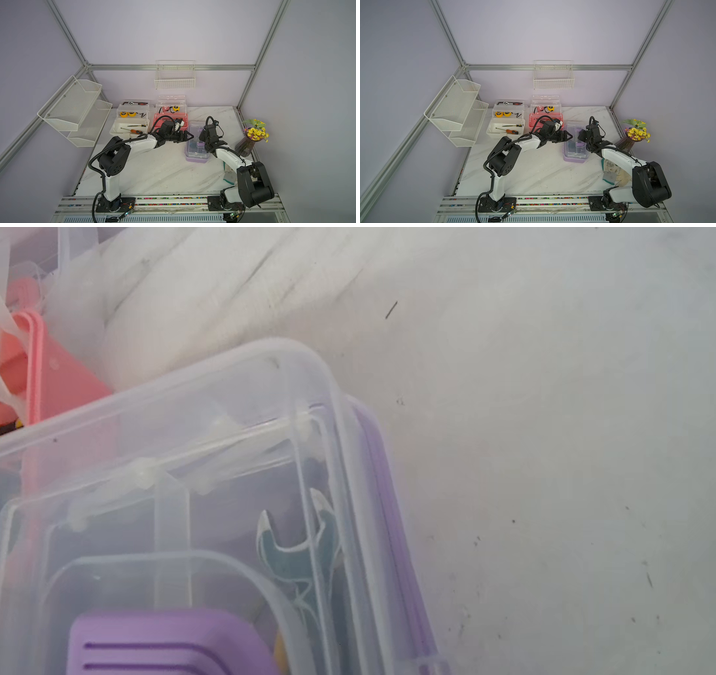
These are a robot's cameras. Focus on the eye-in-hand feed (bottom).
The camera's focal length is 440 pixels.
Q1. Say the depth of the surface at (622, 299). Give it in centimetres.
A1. 24.9 centimetres.

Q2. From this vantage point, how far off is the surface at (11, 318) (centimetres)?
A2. 22.7 centimetres.

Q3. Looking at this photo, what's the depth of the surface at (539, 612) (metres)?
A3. 0.196 metres.

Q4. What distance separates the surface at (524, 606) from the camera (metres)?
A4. 0.198 metres.

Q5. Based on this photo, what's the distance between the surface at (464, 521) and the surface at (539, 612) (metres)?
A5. 0.047 metres.

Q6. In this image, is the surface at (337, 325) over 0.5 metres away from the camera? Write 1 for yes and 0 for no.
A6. 0

